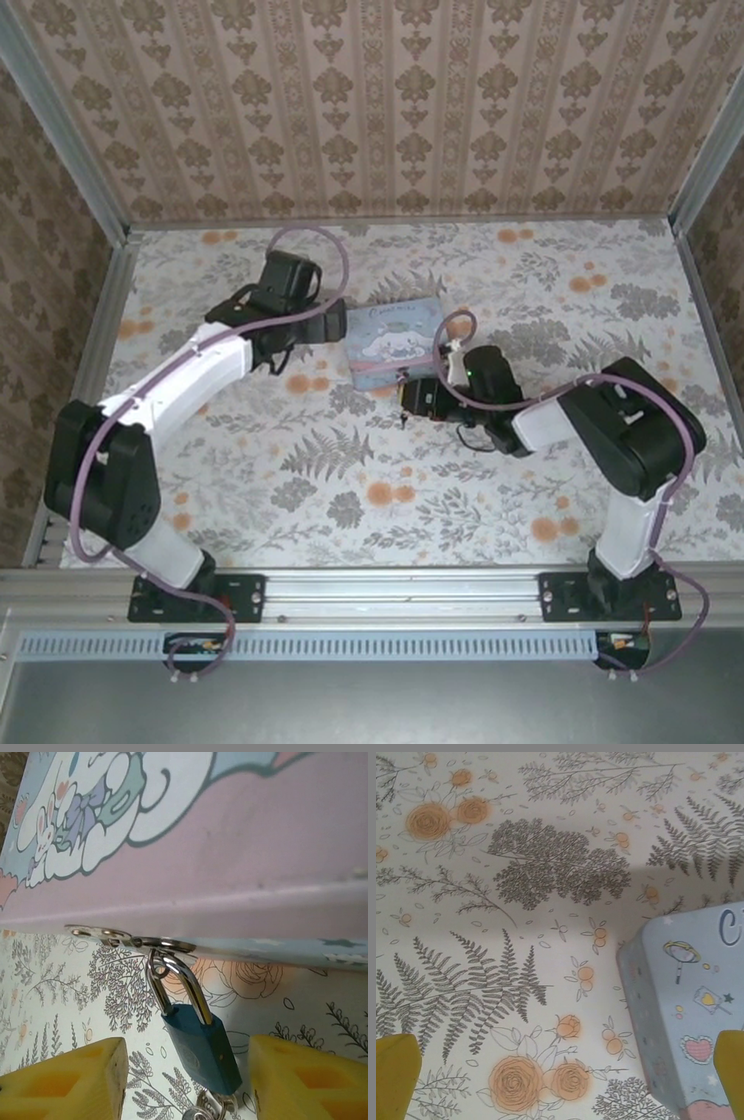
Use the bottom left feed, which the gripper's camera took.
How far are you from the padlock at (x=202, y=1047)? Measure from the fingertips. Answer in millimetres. 6 millimetres
